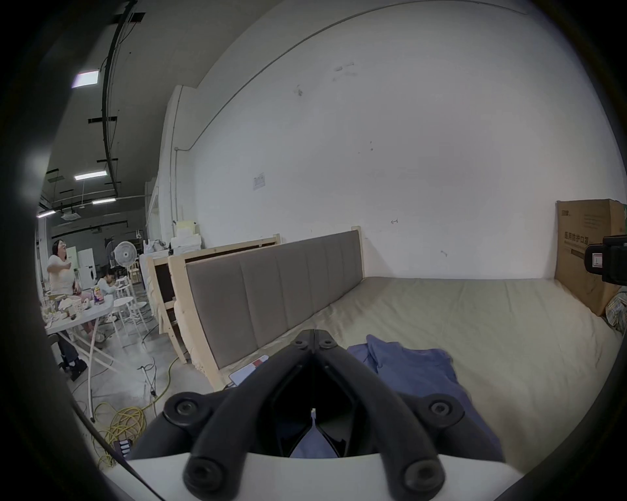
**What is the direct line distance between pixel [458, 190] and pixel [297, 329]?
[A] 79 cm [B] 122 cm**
[B]

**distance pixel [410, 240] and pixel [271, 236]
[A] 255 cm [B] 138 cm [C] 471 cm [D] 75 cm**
[B]

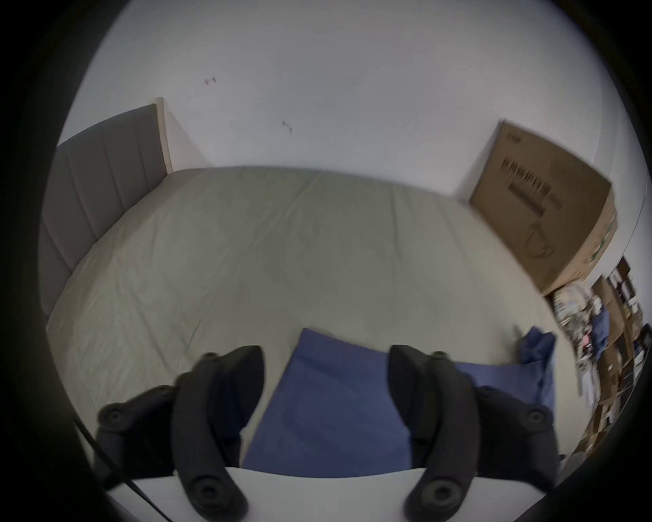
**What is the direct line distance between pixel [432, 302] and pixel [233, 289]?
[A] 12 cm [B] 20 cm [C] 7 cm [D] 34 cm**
[D]

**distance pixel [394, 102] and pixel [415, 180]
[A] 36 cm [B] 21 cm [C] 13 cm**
[A]

